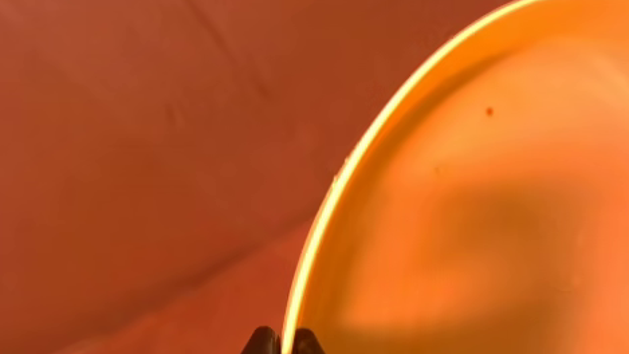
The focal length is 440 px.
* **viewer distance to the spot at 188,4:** 0.43 metres
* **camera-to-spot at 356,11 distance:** 0.47 metres
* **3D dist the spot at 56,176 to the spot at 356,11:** 0.40 metres
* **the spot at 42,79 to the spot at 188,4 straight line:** 0.18 metres
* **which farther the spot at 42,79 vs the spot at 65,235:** The spot at 65,235
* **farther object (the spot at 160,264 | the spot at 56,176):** The spot at 160,264
